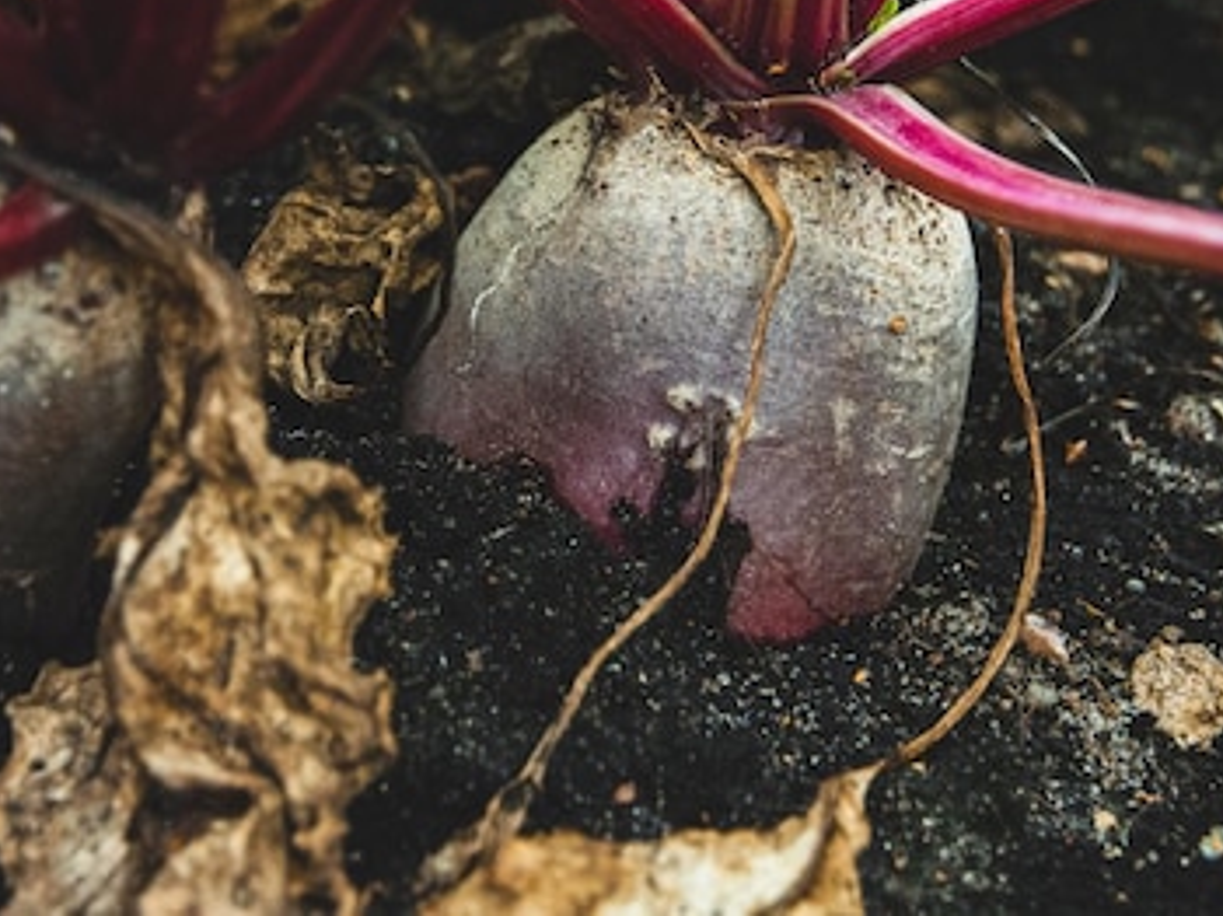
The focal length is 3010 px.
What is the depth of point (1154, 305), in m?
0.515
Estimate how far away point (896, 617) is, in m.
0.424
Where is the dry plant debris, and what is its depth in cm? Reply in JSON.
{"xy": [344, 270], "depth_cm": 43.7}
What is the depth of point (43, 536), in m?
0.383
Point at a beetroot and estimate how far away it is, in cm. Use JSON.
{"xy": [672, 351], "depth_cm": 40.4}
